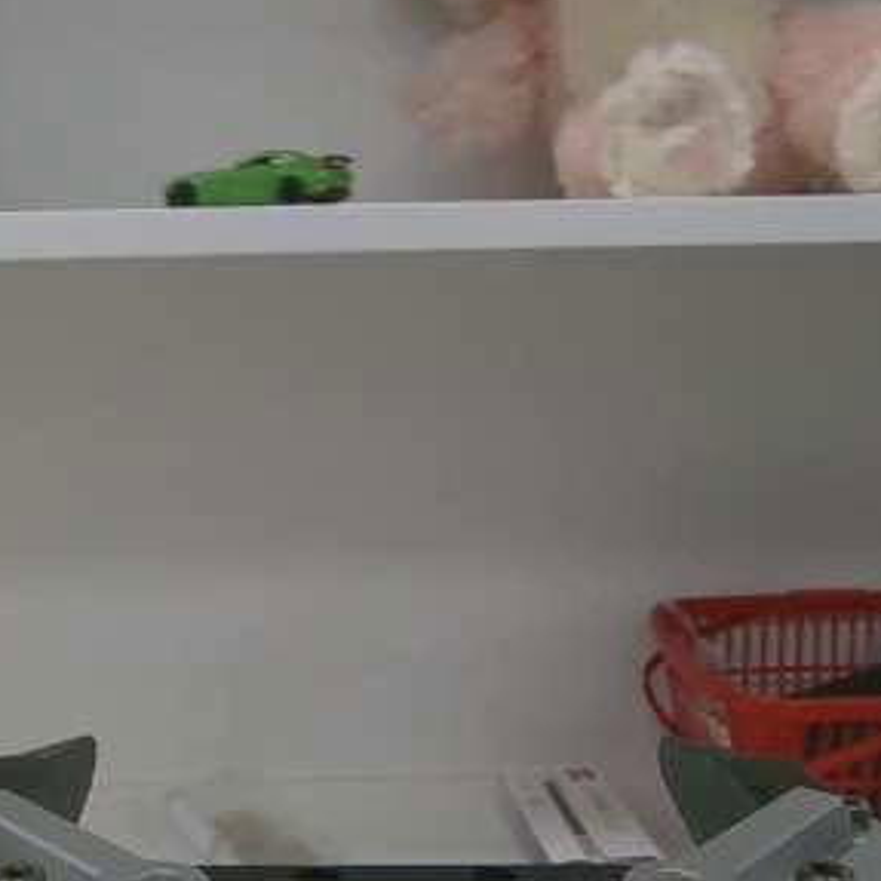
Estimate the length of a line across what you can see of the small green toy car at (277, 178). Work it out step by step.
True span ≈ 7.4 cm
Endpoints: (182, 178), (351, 178)
Span in pixels = 351 - 182 = 169 px
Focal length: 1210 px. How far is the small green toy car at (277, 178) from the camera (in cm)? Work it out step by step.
Depth = focal length × true span / span in pixels = 1210 × 7.4 / 169 = 53.0 cm
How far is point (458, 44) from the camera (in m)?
0.609
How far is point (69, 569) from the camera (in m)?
0.733
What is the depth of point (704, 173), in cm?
50.8
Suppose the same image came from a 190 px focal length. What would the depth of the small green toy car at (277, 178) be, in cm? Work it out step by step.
Depth = focal length × true span / span in pixels = 190 × 7.4 / 169 = 8.3 cm
